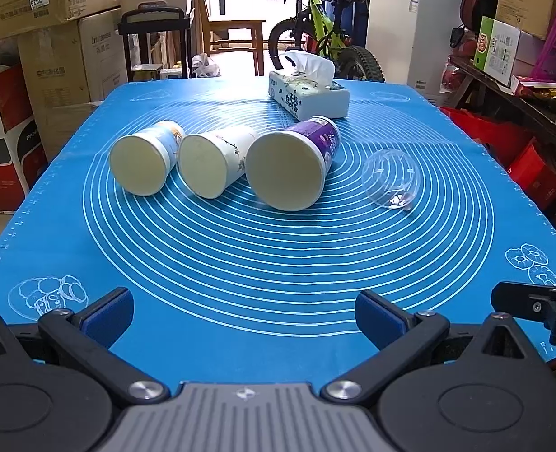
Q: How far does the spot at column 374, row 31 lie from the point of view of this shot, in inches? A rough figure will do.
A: 64
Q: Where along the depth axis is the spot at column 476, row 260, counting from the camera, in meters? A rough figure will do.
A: 0.29
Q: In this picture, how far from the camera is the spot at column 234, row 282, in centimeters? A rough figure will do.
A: 26
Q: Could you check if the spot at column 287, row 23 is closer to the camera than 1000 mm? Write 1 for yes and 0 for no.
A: 0
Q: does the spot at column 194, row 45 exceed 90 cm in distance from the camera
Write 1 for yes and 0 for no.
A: 1
